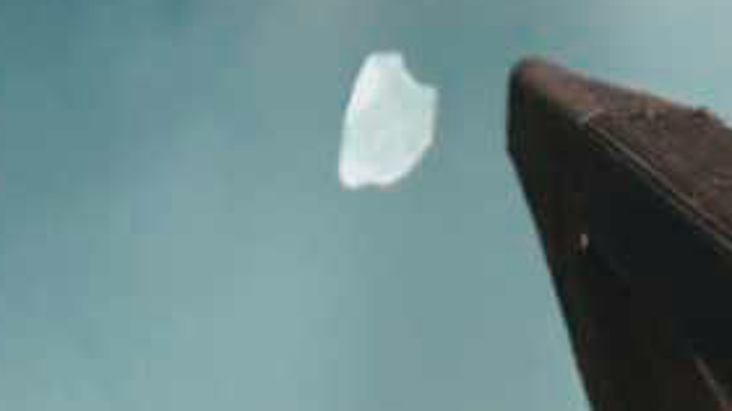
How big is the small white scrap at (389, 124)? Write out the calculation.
True size ≈ 1.8 cm
Edges: (382, 185), (398, 53)
Apparent size = √((398 − 382)² + (185 − 53)²) = 133 px
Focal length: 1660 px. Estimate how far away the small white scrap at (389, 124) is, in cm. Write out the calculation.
Distance = focal length × true size / apparent size = 1660 × 1.8 / 133 = 22.5 cm
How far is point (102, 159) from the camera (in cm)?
22.4
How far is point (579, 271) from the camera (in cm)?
14.6
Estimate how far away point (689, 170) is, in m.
0.123
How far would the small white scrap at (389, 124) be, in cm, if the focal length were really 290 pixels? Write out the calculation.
Distance = focal length × true size / apparent size = 290 × 1.8 / 133 = 3.9 cm
